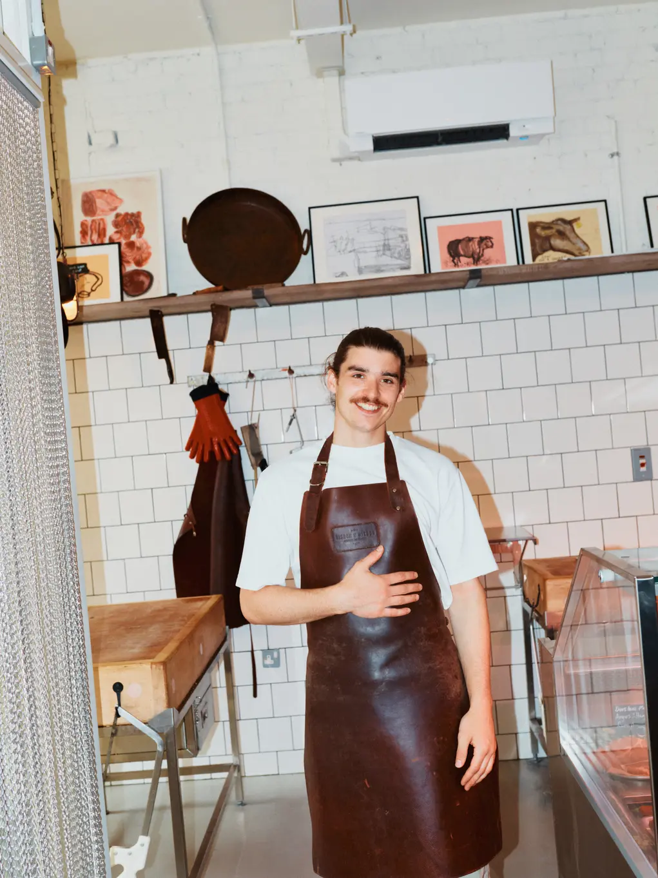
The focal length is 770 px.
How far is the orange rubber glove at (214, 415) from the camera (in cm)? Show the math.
Edge pixels: (208, 377), (230, 459)
Real span ~ 37.3 cm
Apparent span = sqrt((230 - 208)**2 + (459 - 377)**2) = 85 px
Depth = focal length * real span / apparent span = 770 * 37.3 / 85 = 337.9 cm
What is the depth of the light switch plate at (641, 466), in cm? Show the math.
Edge pixels: (640, 447), (643, 481)
Real span ~ 15.3 cm
Apparent span = sqrt((643 - 640)**2 + (481 - 447)**2) = 34 px
Depth = focal length * real span / apparent span = 770 * 15.3 / 34 = 346.5 cm
